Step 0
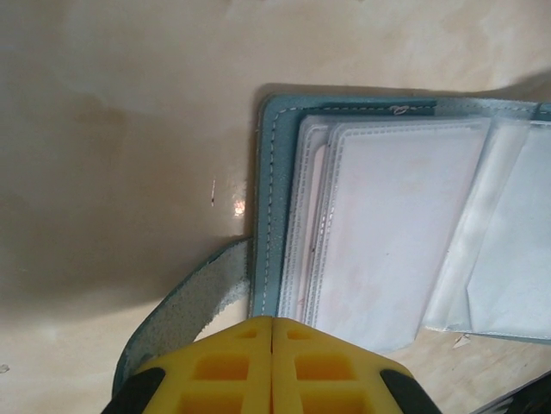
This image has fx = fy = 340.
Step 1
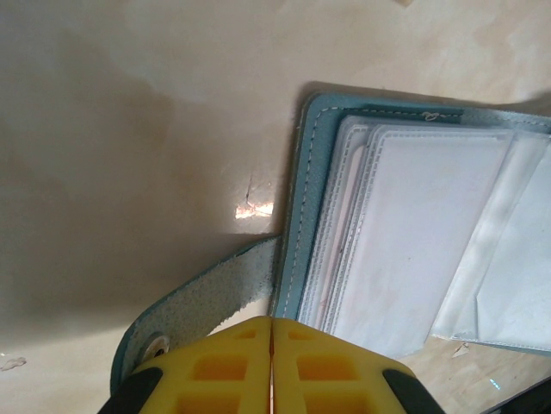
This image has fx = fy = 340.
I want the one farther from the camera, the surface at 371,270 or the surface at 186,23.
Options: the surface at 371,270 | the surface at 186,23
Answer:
the surface at 371,270
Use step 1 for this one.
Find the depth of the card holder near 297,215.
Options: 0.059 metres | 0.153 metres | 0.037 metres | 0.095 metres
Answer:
0.095 metres
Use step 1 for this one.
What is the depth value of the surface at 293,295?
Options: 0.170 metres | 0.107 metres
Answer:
0.107 metres
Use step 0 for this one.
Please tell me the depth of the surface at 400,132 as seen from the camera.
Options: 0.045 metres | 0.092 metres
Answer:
0.092 metres
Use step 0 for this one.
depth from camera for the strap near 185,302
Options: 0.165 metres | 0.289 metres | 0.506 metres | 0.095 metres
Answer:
0.095 metres
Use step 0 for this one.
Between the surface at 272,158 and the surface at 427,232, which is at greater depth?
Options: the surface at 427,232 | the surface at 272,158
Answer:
the surface at 427,232
